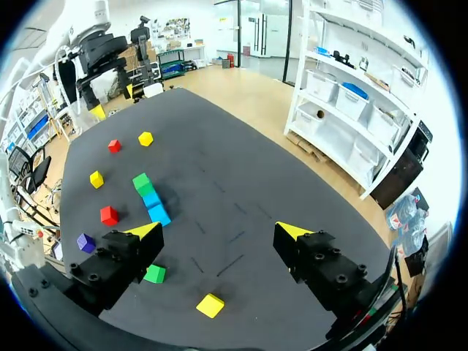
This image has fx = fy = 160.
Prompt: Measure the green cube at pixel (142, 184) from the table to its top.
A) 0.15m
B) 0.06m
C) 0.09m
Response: B

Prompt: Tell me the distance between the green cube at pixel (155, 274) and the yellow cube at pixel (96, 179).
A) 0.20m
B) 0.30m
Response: B

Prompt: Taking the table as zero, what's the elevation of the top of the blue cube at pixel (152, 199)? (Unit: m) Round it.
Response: 0.03m.

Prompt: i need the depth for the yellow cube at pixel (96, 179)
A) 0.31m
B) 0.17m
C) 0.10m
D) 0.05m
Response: A

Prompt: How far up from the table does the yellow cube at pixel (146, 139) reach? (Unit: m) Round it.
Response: 0.03m.

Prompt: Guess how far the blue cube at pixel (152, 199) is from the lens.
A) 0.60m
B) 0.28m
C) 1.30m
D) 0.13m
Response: B

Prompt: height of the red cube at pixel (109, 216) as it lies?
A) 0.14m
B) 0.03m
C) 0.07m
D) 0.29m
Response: B

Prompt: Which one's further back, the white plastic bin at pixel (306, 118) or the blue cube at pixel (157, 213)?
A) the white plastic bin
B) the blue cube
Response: A

